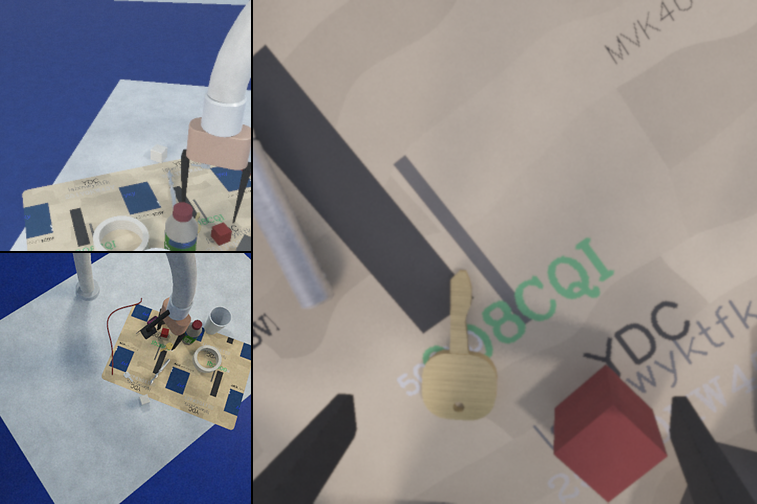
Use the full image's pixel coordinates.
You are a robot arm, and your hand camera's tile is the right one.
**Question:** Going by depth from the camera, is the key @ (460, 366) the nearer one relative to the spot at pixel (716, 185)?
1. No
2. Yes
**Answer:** 1.

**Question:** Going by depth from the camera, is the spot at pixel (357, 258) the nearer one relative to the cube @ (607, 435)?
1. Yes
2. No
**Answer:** 2.

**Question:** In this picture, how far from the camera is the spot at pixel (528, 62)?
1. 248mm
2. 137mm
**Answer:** 2.

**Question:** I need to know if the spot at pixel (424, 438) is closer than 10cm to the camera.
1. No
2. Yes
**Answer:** 1.

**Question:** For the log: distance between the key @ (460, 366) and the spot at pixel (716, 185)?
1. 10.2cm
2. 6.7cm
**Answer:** 1.

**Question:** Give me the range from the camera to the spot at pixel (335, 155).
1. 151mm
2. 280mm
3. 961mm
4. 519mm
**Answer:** 1.

